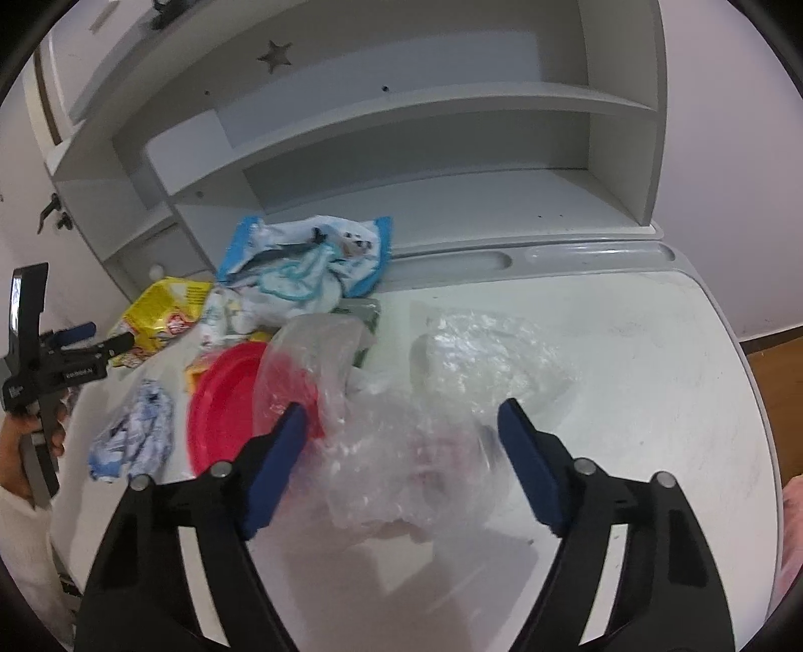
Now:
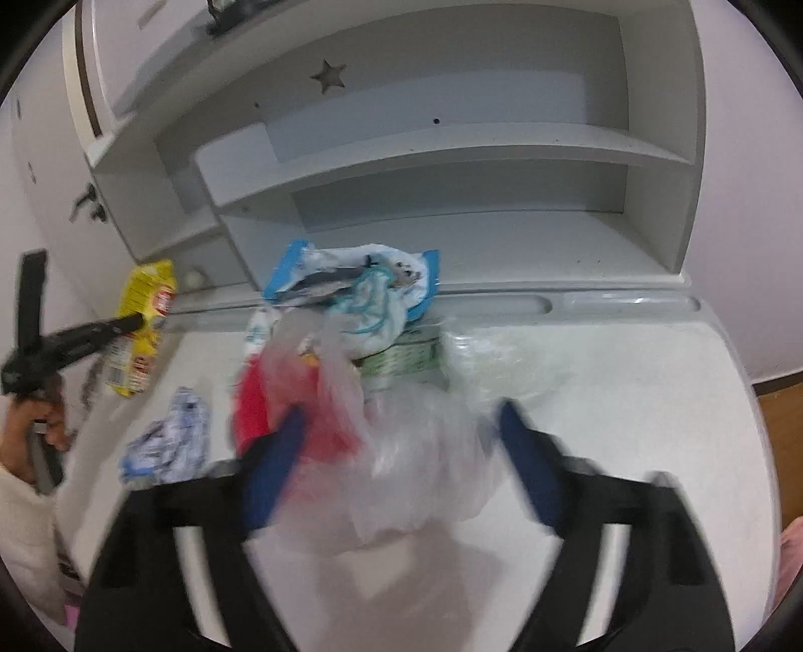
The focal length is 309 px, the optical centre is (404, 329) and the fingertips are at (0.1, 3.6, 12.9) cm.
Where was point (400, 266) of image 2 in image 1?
[349, 236]
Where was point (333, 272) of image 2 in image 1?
[282, 249]
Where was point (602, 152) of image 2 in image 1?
[561, 101]
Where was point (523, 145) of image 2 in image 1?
[471, 95]
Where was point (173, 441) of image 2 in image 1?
[138, 433]
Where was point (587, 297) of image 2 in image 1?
[550, 250]
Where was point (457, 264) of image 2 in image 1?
[413, 230]
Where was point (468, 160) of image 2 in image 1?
[415, 115]
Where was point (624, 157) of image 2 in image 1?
[585, 106]
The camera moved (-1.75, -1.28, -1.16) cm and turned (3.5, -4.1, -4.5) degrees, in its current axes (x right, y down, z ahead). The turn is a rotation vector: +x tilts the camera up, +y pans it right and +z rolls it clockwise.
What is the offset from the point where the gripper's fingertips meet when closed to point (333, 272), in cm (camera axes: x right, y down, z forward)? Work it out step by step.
Match in image 1: (282, 249)
Lens distortion: too large to triangulate
Depth ≈ 25.0 cm
Right of the camera ≈ -5.9 cm
Down from the camera ≈ -4.8 cm
From the fingertips = (right, down, depth) - fingertips = (-5.9, -4.8, 25.0) - (0.1, 3.6, 12.9) = (-6.0, -8.4, 12.1) cm
Between the fingers? no
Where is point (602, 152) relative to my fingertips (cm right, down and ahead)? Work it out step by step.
Match in image 1: (561, 101)
Lens distortion: too large to triangulate
Depth ≈ 17.4 cm
Right of the camera ≈ 15.5 cm
Down from the camera ≈ -13.9 cm
From the fingertips = (right, down, depth) - fingertips = (15.5, -13.9, 17.4) - (0.1, 3.6, 12.9) = (15.4, -17.5, 4.5) cm
Between the fingers? no
